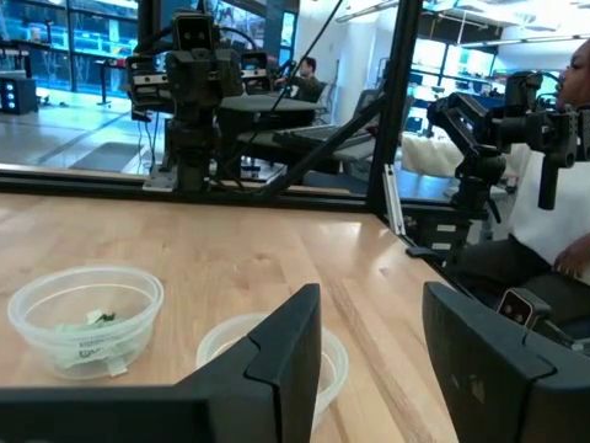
Who's farther from the camera here, the point at (x=278, y=155) or the point at (x=183, y=323)?
Options: the point at (x=183, y=323) | the point at (x=278, y=155)
=> the point at (x=278, y=155)
Who's farther from the camera here, the point at (x=207, y=177) or the point at (x=232, y=266)?
Options: the point at (x=232, y=266) | the point at (x=207, y=177)
=> the point at (x=207, y=177)
Who's farther from the camera here, the point at (x=122, y=379) or the point at (x=439, y=69)?
Options: the point at (x=122, y=379) | the point at (x=439, y=69)
=> the point at (x=439, y=69)
What's the range from the camera to the point at (x=557, y=22)?
Options: 40418 millimetres | 19092 millimetres | 9018 millimetres | 4260 millimetres
=> 4260 millimetres
